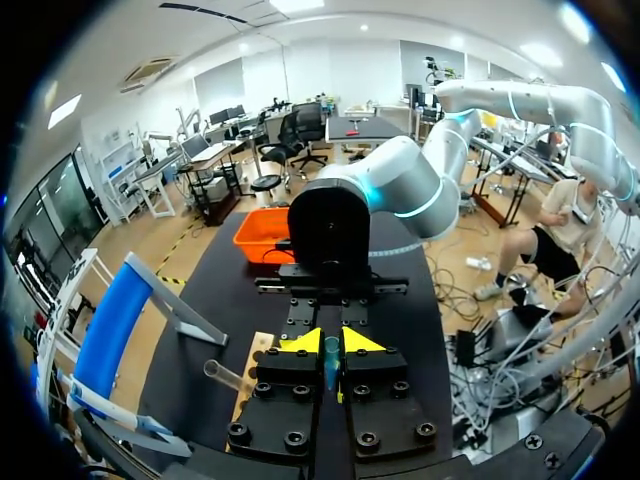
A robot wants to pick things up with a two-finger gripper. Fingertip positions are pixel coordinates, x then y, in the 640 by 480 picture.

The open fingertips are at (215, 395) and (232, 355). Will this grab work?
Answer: Yes

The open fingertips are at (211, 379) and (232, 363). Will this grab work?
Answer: Yes

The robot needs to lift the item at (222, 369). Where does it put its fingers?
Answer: [[217, 389], [230, 361]]

